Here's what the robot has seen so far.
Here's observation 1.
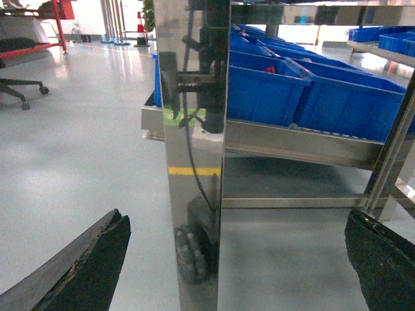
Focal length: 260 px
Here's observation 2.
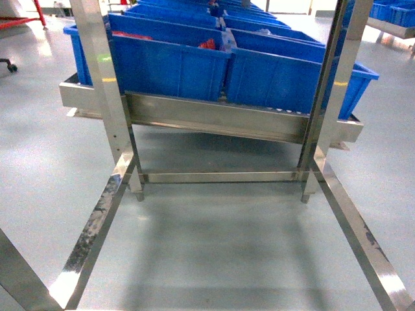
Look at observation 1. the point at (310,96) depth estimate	82cm.
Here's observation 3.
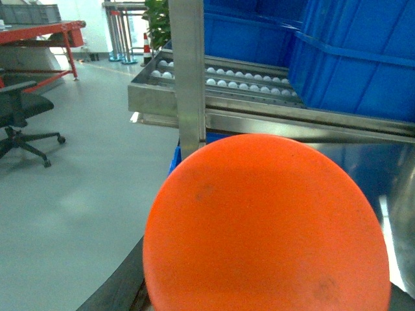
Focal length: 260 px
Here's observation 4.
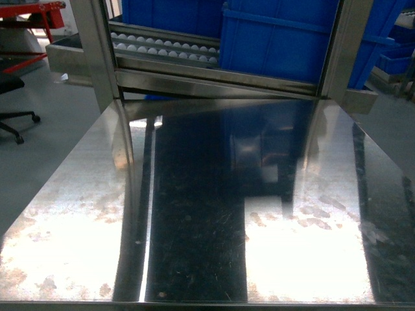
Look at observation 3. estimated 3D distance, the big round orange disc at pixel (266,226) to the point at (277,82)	102cm.
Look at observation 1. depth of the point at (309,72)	82cm.
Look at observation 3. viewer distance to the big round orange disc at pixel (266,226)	7cm.
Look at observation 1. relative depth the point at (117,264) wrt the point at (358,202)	-83cm.
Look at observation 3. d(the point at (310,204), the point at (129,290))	5cm.
